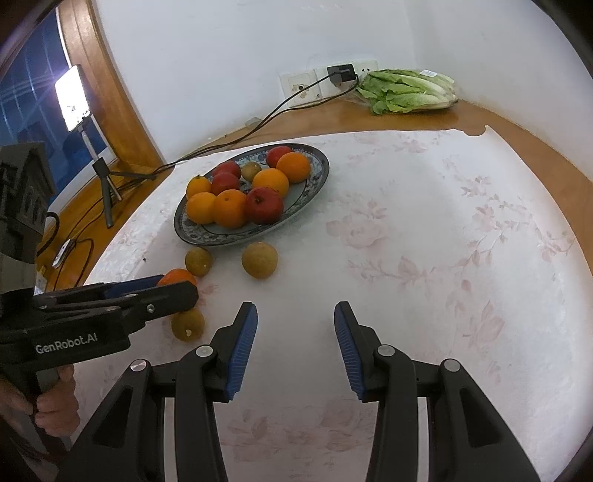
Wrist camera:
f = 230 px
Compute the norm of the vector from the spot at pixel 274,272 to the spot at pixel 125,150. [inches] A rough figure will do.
20 in.
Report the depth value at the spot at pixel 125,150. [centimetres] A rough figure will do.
39 cm.
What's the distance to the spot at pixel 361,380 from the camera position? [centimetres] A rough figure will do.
7 cm.
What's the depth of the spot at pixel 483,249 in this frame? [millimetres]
126 mm.
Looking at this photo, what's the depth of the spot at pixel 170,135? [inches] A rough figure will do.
17 in.
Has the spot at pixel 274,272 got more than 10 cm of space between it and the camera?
Yes.
